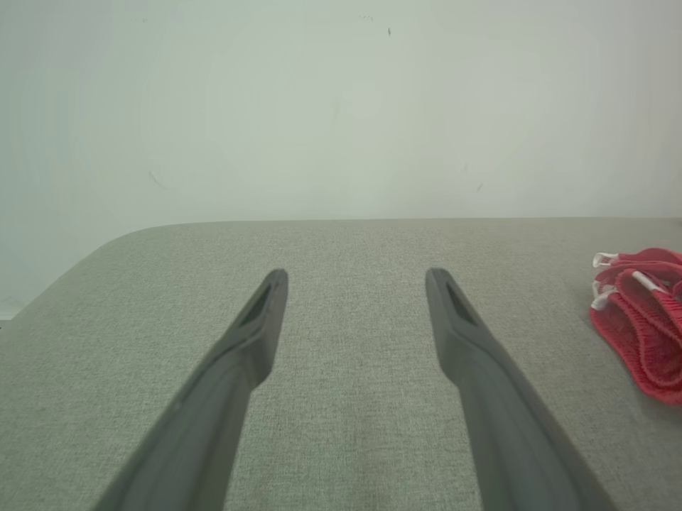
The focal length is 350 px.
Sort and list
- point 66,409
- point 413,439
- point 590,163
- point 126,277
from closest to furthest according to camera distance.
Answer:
point 413,439 → point 66,409 → point 126,277 → point 590,163

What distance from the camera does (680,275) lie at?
21.3 centimetres

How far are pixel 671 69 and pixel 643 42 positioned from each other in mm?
79

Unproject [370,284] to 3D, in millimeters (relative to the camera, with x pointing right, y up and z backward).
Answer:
(29, -27, -325)

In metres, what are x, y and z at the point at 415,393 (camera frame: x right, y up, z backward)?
(0.050, -0.092, -0.223)

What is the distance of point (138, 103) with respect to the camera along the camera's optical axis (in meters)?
0.566

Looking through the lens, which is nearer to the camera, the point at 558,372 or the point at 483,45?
the point at 558,372

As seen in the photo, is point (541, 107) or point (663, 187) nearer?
point (541, 107)

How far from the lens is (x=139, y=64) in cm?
54.1

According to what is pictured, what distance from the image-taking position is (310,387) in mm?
229

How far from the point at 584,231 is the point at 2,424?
613 millimetres

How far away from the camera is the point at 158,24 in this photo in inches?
20.46

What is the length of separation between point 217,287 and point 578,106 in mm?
660

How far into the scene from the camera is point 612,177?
0.642 metres

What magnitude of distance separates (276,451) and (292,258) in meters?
0.211

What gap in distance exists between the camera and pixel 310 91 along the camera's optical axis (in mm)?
568

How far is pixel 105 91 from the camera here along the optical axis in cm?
55.5

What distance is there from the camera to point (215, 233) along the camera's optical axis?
1.487ft

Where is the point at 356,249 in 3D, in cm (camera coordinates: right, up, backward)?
(1.9, 0.7, -39.1)

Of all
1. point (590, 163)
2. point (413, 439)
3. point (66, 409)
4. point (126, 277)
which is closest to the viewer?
point (413, 439)

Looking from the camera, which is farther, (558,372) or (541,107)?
(541,107)

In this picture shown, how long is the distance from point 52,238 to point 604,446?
87.0 cm

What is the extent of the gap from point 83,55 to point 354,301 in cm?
58.3
